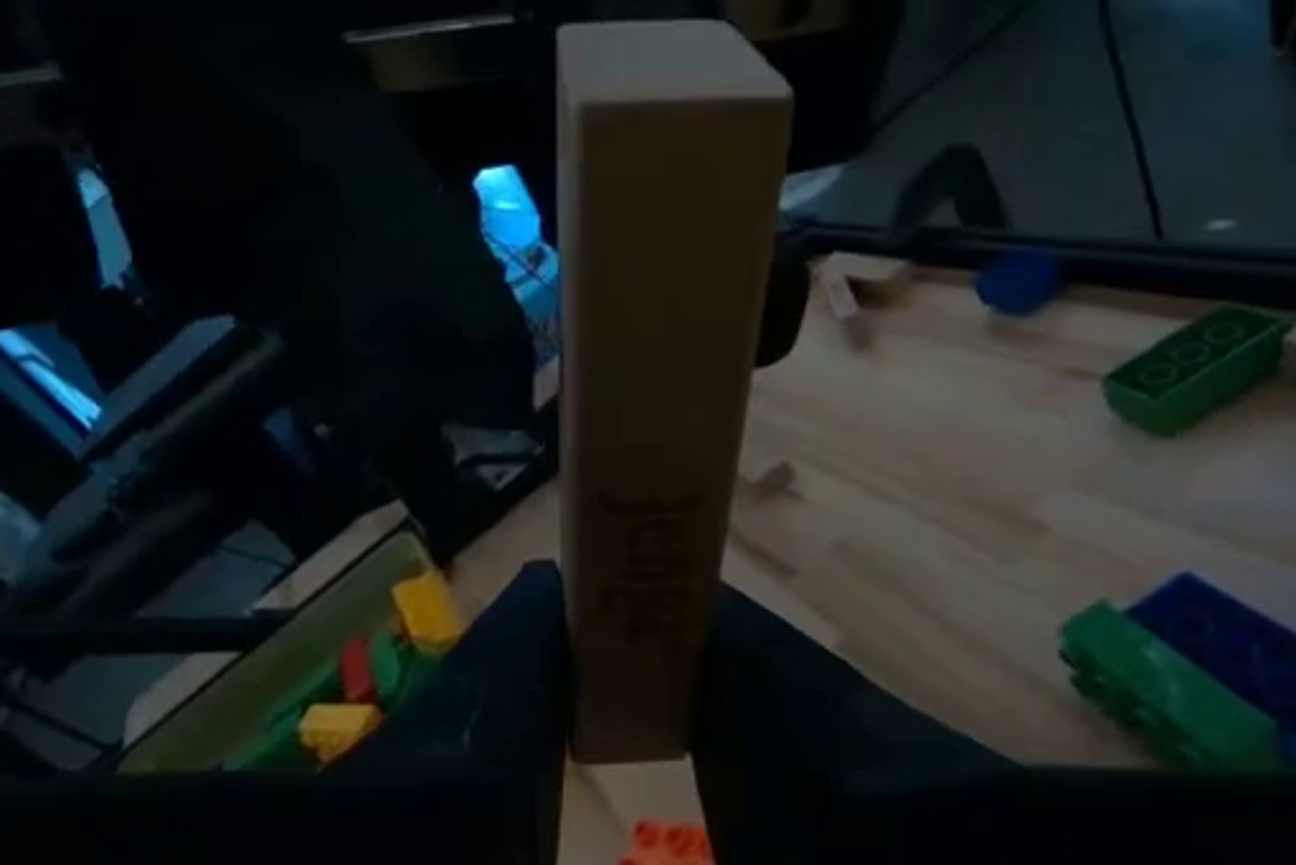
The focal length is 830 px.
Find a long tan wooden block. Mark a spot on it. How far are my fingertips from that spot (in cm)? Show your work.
Where the fingertips would meet: pixel (630, 602), depth ~ 10.9 cm
Long tan wooden block: pixel (675, 100), depth ~ 5.5 cm
Forward = object depth - fingertip depth = 5.5 - 10.9 = -5.4 cm
Right of the fingertips ~ -0.2 cm
Down from the fingertips ~ -4.3 cm
Straight-line distance = sqrt(forward**2 + right**2 + down**2) = sqrt((-5.4)**2 + (-0.2)**2 + (-4.3)**2) = 6.9 cm
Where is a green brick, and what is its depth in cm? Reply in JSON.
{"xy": [1205, 731], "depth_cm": 24.4}
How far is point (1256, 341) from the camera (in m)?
0.346
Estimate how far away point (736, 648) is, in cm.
8.3
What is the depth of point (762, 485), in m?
0.486
